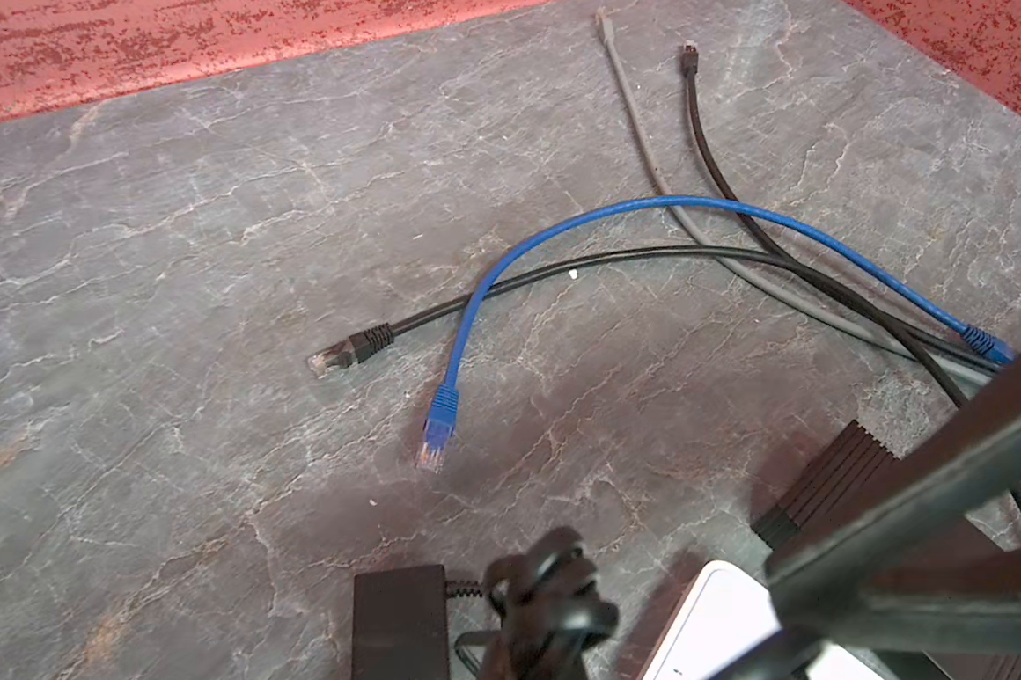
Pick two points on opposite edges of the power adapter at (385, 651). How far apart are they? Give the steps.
Physical span ≈ 3.5 cm
Edge pixels: (352, 653), (448, 648)
Span in the image = √((448 − 352)² + (653 − 648)²) = 96 px
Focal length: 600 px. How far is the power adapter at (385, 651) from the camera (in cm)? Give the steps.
Distance from the camera = focal length × physical span ÷ span in the image = 600 × 3.5 ÷ 96 = 21.9 cm
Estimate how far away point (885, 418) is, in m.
0.323
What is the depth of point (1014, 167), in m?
0.469
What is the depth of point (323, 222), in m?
0.370
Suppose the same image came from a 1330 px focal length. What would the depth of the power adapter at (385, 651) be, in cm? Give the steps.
Distance from the camera = focal length × physical span ÷ span in the image = 1330 × 3.5 ÷ 96 = 48.5 cm
